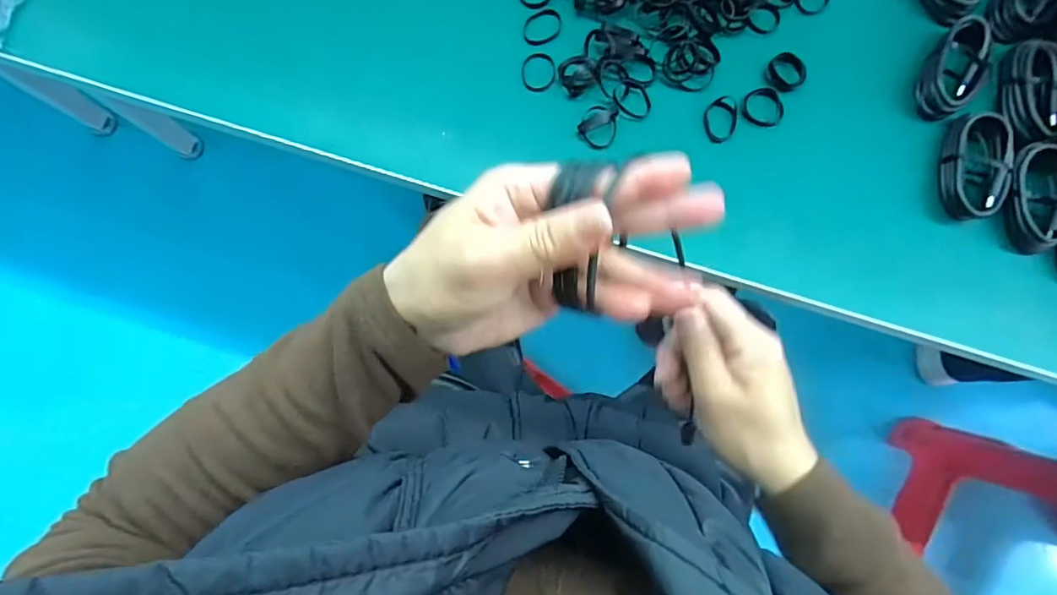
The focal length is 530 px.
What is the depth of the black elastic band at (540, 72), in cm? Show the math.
Edge pixels: (538, 53), (538, 92)
Real span ≈ 2.8 cm
Span in pixels = 92 - 53 = 39 px
Distance = focal length · real span / span in pixels = 530 · 2.8 / 39 = 38.1 cm
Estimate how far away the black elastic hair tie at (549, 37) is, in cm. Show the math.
Edge pixels: (523, 27), (561, 27)
Real span ≈ 2.7 cm
Span in pixels = 561 - 523 = 38 px
Distance = focal length · real span / span in pixels = 530 · 2.7 / 38 = 37.7 cm
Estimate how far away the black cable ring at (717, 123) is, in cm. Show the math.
Edge pixels: (720, 96), (720, 143)
Real span ≈ 3.3 cm
Span in pixels = 143 - 96 = 47 px
Distance = focal length · real span / span in pixels = 530 · 3.3 / 47 = 37.2 cm
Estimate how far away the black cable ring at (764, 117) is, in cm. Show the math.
Edge pixels: (740, 107), (783, 107)
Real span ≈ 3.0 cm
Span in pixels = 783 - 740 = 43 px
Distance = focal length · real span / span in pixels = 530 · 3.0 / 43 = 37.0 cm
